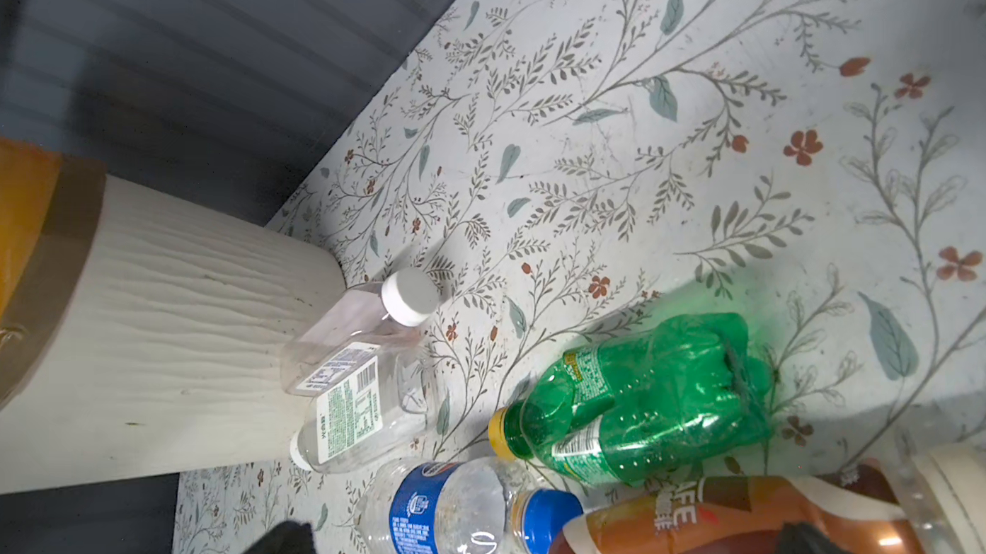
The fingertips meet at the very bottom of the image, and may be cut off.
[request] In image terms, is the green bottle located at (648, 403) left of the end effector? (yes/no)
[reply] no
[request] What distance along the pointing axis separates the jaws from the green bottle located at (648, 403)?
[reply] approx. 10.1 cm
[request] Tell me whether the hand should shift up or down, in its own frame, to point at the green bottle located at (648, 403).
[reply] down
